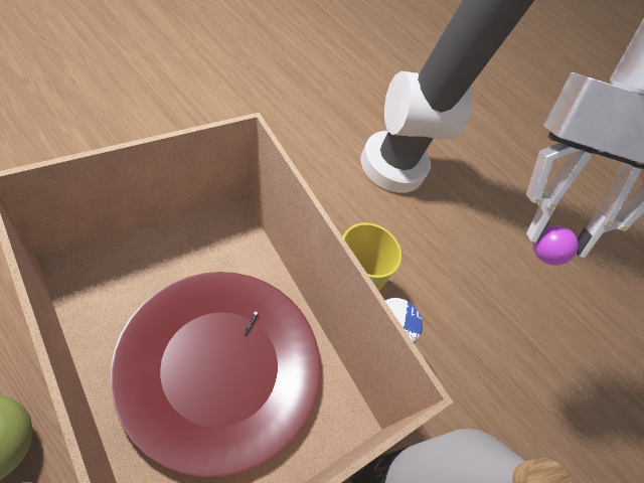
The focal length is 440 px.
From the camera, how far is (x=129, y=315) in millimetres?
555

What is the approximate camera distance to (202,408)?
0.516 metres

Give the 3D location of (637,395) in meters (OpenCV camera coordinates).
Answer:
(0.482, 0.236, 0.680)

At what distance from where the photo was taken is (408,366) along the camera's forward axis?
1.491ft

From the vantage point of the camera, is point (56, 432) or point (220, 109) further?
point (220, 109)

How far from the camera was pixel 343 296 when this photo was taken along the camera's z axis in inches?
20.54

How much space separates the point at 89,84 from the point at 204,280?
1.377 feet

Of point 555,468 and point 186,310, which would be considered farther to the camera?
point 186,310

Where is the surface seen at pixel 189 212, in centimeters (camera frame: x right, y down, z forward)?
(-19.3, -4.2, 64.8)

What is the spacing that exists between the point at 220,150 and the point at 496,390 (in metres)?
0.502

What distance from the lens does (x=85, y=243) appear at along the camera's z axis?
57.9 centimetres

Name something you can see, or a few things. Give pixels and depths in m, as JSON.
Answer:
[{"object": "plate", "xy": [215, 374], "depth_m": 0.539}, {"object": "ball", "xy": [556, 246], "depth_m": 0.421}]

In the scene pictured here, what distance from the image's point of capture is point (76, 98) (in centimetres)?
71.8

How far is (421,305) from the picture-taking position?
0.670 meters

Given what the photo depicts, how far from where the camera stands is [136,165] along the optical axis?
513 mm

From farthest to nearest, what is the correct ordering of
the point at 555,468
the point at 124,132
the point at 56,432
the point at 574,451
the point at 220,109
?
the point at 220,109 → the point at 124,132 → the point at 574,451 → the point at 56,432 → the point at 555,468

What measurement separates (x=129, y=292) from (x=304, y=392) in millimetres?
257

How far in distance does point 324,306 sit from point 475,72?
36.8 cm
